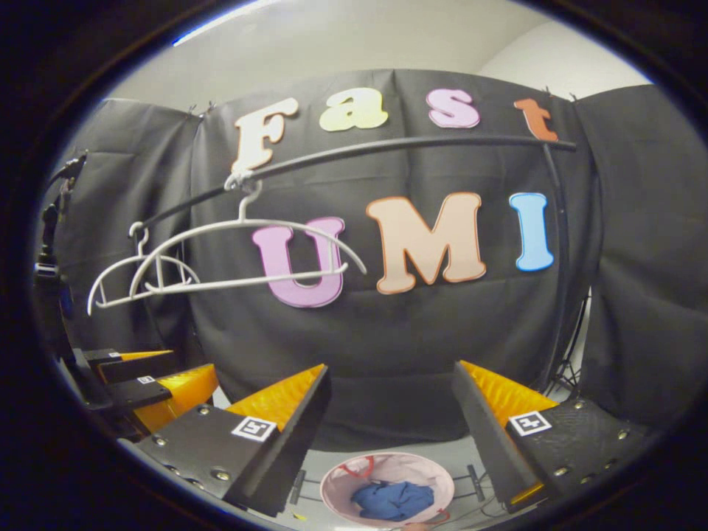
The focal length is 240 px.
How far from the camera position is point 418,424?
2.394ft

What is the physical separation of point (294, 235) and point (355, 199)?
0.221 m

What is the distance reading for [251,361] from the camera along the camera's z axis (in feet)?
2.421

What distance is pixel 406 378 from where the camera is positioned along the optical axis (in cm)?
70.3

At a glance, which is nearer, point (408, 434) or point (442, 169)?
point (442, 169)

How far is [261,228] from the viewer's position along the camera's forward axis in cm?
71.3

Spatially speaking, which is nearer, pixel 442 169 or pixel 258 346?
pixel 442 169

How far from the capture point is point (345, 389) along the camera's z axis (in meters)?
0.724

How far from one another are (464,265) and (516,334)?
367 millimetres

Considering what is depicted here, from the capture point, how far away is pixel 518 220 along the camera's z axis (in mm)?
623

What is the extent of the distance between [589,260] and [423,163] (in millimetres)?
786

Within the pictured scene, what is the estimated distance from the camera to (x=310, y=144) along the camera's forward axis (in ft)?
2.259

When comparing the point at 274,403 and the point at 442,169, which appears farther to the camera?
the point at 442,169

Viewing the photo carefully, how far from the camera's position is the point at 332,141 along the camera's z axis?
68.4 cm

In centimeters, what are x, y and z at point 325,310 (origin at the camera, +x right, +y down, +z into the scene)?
(-8.9, 15.4, 70.3)

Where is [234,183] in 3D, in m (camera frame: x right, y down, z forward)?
(-0.189, -0.143, 0.310)

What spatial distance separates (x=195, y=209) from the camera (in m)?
0.725

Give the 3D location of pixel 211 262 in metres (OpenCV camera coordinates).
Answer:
(-0.518, -0.014, 0.734)

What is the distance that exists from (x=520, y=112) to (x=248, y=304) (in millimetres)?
1382

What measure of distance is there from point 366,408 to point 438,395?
27.5cm

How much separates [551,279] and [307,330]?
863 millimetres
